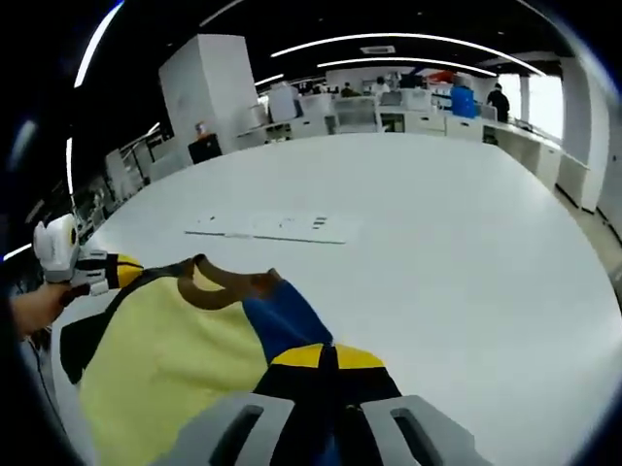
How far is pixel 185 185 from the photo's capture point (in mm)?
599

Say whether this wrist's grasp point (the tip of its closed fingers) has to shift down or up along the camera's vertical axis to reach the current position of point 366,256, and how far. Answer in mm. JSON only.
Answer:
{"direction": "up", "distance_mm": 48}

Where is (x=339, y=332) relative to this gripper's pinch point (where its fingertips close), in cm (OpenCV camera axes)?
(0.2, 0.6, 1.4)

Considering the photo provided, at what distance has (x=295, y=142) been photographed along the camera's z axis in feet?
2.267

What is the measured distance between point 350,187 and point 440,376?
11.00 inches

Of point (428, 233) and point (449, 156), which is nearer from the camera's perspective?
point (428, 233)

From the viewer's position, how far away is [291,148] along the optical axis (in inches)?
24.60

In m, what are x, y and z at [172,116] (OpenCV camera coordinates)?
(-2.258, -2.006, 2.016)

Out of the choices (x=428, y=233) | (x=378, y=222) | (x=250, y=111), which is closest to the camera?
(x=428, y=233)

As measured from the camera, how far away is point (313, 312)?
144mm

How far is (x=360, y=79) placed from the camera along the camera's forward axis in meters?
3.987

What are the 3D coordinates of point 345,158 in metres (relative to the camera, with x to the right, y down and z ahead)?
(0.054, -0.204, 0.431)

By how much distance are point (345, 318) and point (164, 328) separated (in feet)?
0.555

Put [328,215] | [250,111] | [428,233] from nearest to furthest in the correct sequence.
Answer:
1. [428,233]
2. [328,215]
3. [250,111]

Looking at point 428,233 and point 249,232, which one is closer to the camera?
point 428,233

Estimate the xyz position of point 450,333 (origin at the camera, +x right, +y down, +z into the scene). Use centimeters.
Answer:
(9.3, 6.1, 11.9)

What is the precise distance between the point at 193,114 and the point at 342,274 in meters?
3.093

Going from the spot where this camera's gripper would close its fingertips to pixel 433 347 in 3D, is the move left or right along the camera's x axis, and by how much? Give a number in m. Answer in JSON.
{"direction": "right", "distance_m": 0.066}

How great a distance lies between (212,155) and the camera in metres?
2.076

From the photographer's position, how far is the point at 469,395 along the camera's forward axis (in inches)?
3.17

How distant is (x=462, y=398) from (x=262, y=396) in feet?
0.394

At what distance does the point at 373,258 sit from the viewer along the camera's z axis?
0.624 feet

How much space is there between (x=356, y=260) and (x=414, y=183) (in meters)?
0.190

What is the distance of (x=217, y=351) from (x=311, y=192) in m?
0.264

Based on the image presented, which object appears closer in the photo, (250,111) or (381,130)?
(381,130)

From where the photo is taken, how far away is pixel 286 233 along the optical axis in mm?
248

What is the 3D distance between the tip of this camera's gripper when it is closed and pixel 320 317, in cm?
2.9
